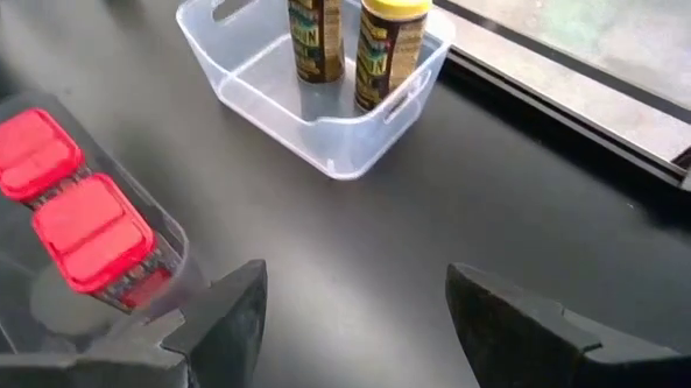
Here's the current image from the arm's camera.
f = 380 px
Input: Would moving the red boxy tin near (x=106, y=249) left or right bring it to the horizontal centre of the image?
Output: Right.
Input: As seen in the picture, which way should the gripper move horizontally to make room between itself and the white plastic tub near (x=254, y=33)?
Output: Right.
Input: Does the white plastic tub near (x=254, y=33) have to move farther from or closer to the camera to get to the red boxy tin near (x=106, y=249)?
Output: Closer.
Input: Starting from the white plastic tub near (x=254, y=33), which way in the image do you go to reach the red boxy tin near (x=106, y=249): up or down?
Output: Down.
